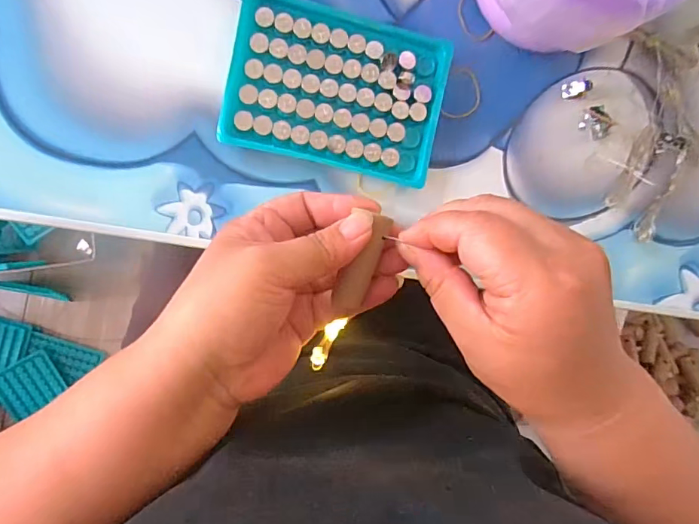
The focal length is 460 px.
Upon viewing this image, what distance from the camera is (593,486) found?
223mm

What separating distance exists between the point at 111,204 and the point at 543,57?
292mm

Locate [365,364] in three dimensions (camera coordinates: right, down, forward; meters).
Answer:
(0.009, 0.062, 0.273)

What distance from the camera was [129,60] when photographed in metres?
0.264

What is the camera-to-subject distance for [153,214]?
0.877 ft

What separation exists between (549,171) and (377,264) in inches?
6.60

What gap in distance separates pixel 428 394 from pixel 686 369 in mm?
540

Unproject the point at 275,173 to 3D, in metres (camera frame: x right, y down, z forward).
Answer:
(-0.047, -0.054, 0.282)

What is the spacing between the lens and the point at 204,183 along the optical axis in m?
0.272

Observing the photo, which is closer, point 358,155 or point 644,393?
point 644,393

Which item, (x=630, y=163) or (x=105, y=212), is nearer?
(x=105, y=212)

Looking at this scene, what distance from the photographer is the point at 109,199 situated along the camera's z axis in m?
0.265

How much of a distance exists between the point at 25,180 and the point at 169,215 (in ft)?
0.273

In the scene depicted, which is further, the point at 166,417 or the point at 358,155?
the point at 358,155

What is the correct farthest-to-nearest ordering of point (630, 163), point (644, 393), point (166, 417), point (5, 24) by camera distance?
point (630, 163)
point (5, 24)
point (644, 393)
point (166, 417)

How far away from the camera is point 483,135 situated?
0.317 metres

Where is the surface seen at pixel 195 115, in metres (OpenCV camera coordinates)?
(-0.094, -0.088, 0.271)

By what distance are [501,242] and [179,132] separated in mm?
195

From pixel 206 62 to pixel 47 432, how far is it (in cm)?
21.6

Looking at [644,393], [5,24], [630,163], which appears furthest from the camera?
[630,163]

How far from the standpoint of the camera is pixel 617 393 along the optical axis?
0.205m

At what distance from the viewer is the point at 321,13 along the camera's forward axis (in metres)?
0.283

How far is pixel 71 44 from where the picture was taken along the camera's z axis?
0.256 meters
